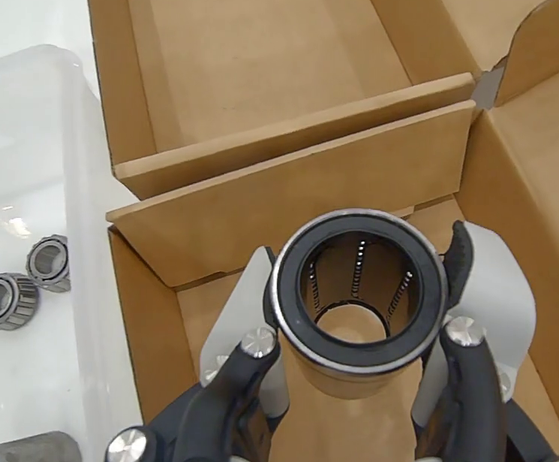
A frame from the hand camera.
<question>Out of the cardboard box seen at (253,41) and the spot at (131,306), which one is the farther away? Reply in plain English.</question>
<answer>Of the cardboard box seen at (253,41) and the spot at (131,306), the one with the larger depth is the cardboard box seen at (253,41).</answer>
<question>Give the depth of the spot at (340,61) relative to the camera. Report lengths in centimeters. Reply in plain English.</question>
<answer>The range from the camera to the spot at (340,61) is 28.6cm.</answer>
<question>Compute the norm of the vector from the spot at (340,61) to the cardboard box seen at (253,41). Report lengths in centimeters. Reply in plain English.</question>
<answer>Straight-line distance, the spot at (340,61) to the cardboard box seen at (253,41): 7.3cm.</answer>
